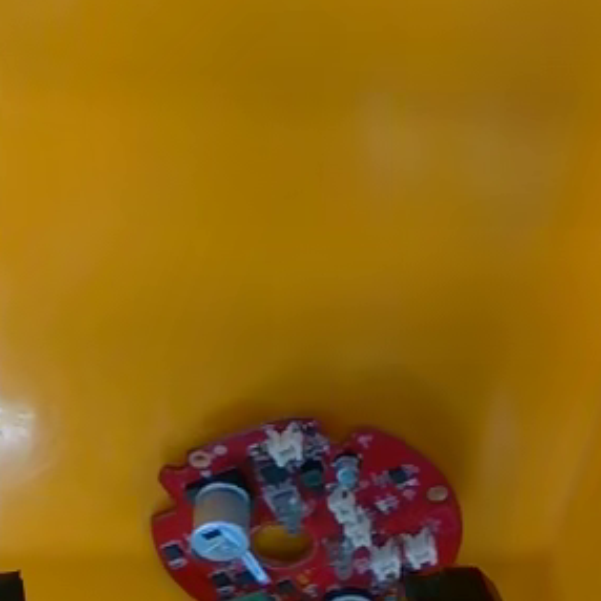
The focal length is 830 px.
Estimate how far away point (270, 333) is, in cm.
22.6
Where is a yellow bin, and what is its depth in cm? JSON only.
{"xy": [91, 28], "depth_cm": 18.9}
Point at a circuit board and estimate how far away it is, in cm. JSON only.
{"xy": [364, 509], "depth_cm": 23.6}
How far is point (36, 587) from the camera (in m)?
0.26
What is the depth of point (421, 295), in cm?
22.6
